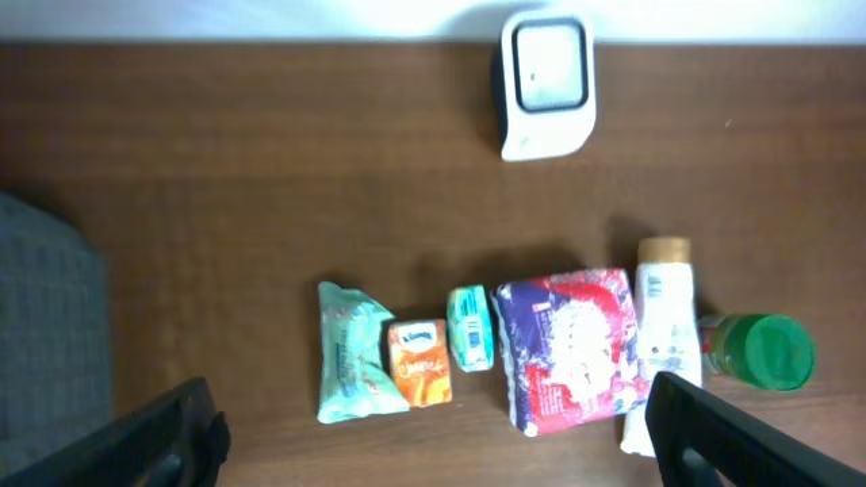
Q1. From the camera's view, which way, right or left, would the white barcode scanner need to slide to meet the gripper?
A1. left

Q2. Which of the gripper's sides, left or right, faces away from the white barcode scanner from the wrist camera's view?
A2. left

